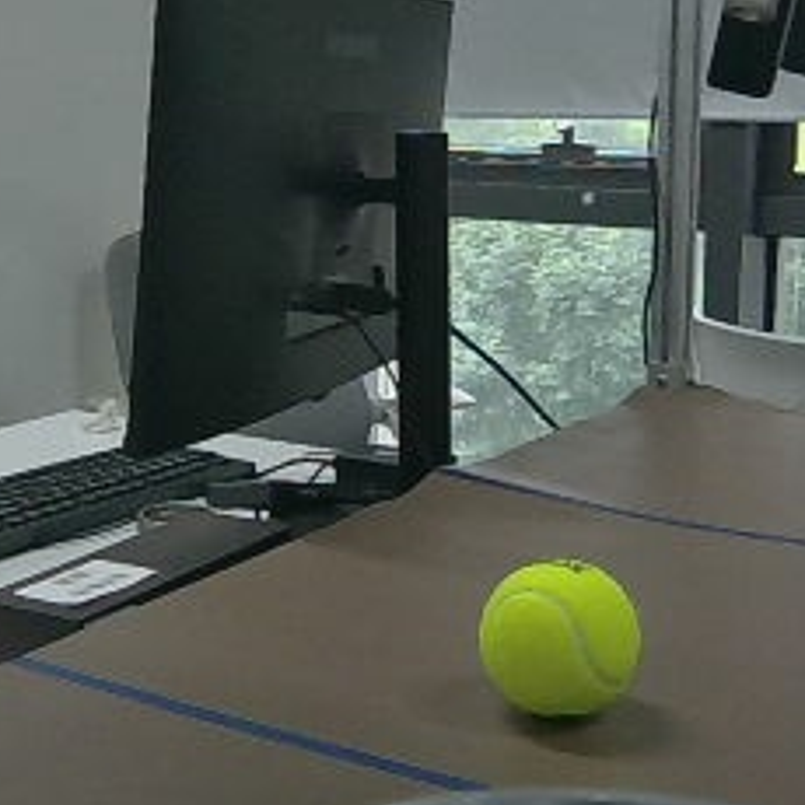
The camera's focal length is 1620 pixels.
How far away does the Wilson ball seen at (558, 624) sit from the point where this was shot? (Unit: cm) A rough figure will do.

~68 centimetres

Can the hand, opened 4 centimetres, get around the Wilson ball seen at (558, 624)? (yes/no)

no

